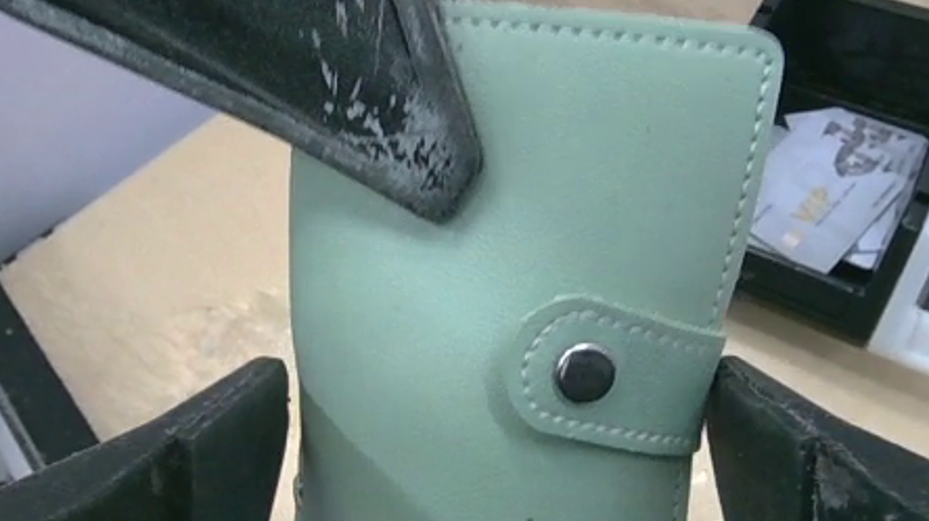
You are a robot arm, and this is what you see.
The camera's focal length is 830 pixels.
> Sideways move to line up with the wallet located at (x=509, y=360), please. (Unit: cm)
0.2 right
